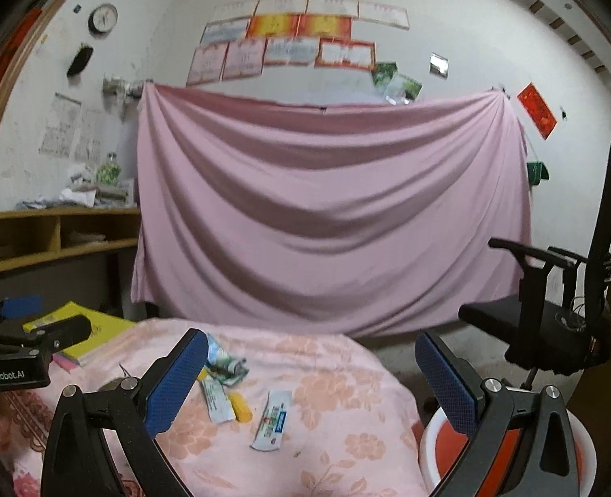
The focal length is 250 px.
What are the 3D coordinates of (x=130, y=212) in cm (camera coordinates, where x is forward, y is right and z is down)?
(81.0, -69.9, -15.2)

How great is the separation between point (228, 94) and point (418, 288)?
3.904ft

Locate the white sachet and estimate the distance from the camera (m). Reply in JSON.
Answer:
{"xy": [274, 420], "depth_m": 0.181}

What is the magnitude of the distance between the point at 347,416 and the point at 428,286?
0.84m

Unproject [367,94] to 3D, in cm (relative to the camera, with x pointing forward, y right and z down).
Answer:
(93.1, 26.9, -68.6)

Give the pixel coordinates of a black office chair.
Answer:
[562, 296]

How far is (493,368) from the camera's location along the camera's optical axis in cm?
93.8

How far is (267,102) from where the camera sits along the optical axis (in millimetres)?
885

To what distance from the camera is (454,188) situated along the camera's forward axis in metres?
0.91

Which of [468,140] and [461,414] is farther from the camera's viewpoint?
[468,140]

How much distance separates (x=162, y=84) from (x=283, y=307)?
1209 millimetres

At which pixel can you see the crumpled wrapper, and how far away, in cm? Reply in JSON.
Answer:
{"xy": [225, 365], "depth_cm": 23.3}

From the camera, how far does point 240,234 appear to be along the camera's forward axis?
933 millimetres

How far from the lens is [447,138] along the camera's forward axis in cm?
89.7

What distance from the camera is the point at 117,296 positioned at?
106.8 cm

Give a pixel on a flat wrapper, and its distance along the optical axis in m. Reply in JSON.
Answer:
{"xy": [216, 399], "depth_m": 0.188}

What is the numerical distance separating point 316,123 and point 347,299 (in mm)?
705

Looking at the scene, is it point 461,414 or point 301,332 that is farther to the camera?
point 301,332

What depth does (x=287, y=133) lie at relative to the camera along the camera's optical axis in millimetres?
916

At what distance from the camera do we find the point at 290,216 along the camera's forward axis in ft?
3.03
